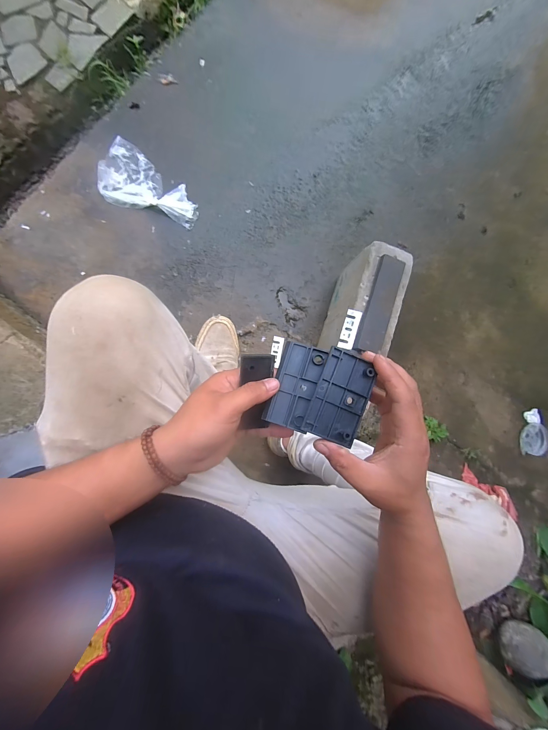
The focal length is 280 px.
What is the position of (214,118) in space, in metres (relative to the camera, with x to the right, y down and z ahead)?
(-0.155, -0.647, 0.725)

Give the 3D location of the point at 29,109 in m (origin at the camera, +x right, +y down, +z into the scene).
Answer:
(-0.608, -0.637, 0.688)

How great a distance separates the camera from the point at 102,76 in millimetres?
715

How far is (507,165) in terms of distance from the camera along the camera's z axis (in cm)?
84.7

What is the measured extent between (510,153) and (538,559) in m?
1.190

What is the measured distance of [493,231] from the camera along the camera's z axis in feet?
2.702

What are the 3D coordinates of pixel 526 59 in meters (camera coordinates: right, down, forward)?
(0.781, -0.946, 0.856)

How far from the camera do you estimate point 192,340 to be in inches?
27.70

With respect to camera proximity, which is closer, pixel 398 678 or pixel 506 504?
pixel 398 678

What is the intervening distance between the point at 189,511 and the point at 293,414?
0.530 feet

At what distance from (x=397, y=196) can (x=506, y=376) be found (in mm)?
612

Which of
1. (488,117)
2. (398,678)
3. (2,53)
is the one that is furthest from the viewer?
(488,117)

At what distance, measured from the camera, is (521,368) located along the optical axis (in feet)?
2.648

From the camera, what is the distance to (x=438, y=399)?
2.573 feet

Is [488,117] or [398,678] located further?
[488,117]

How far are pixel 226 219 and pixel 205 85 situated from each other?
34.6 centimetres

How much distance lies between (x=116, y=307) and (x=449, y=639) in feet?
1.521

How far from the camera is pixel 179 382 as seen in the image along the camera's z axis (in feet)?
1.137

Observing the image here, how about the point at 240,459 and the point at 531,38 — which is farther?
the point at 531,38

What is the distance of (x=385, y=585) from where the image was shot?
29.7cm

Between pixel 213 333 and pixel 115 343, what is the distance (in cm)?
39.4

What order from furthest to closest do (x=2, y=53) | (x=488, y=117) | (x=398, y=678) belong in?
(x=488, y=117), (x=2, y=53), (x=398, y=678)

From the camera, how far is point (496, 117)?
2.751 ft
